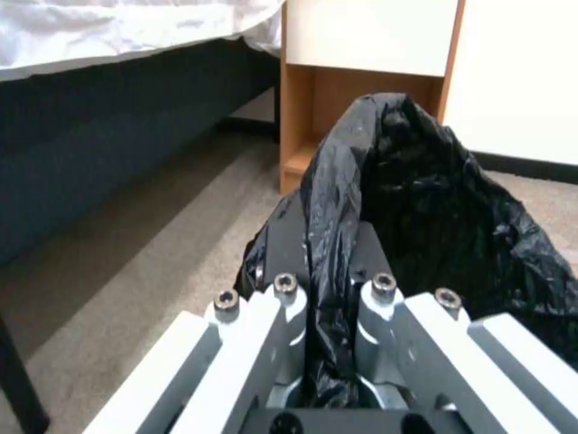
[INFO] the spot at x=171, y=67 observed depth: 19.8 inches
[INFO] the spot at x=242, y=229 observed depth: 29.2 inches
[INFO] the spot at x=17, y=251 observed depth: 12.6 inches
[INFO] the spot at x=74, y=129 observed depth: 14.1 inches
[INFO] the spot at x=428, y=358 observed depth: 2.7 inches
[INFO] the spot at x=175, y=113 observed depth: 21.0 inches
